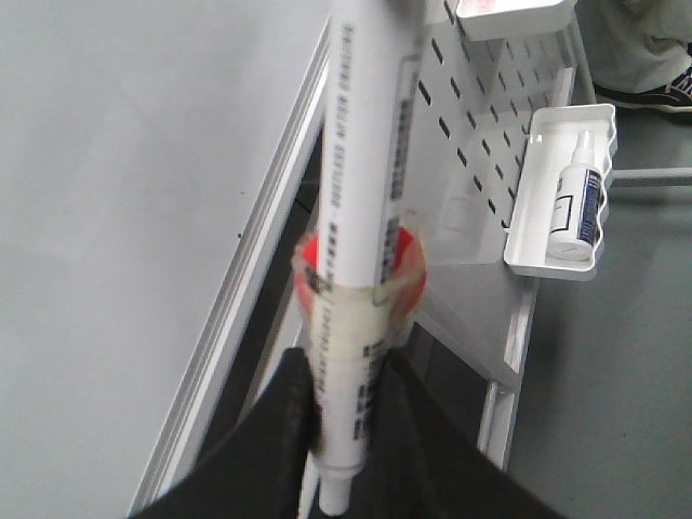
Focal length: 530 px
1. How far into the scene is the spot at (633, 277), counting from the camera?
Depth: 97.8 centimeters.
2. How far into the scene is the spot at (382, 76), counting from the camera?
Depth: 8.7 centimeters.
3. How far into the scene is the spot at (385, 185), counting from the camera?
Depth: 9.5 centimeters.
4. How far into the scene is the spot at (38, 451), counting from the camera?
Depth: 17.8 centimeters.
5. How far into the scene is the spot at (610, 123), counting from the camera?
Depth: 58.7 centimeters.
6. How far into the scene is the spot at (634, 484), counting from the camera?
Depth: 84.0 centimeters.
